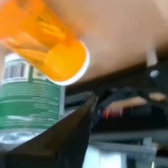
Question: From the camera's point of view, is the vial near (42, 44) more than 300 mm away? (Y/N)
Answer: N

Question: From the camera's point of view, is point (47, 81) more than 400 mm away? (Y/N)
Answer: N

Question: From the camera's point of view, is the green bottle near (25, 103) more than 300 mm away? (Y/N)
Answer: N

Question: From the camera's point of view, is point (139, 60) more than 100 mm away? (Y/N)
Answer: Y

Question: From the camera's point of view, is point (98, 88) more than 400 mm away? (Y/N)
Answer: N

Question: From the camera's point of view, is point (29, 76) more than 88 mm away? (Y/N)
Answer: Y

